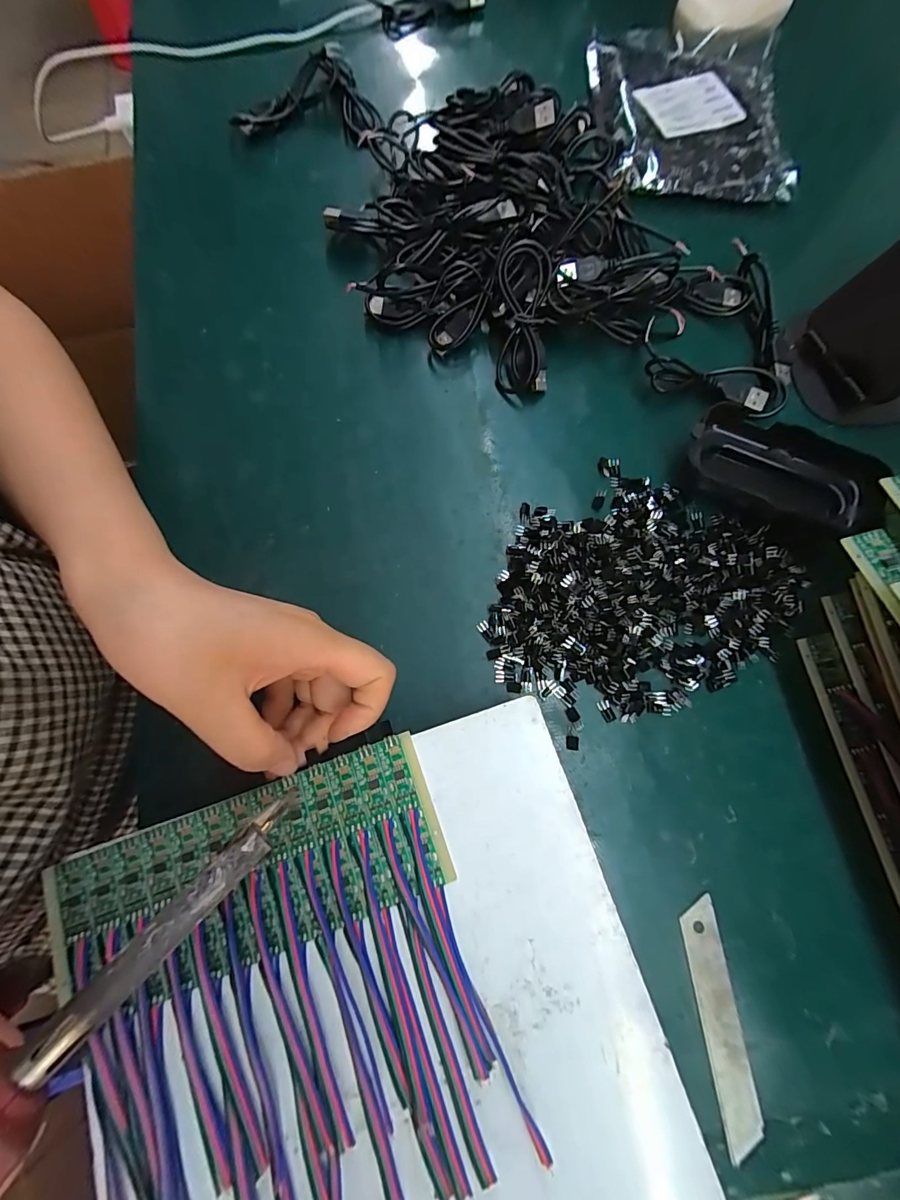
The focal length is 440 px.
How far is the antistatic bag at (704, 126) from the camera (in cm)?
32.4
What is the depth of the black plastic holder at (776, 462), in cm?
25.6
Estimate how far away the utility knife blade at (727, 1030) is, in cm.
20.4
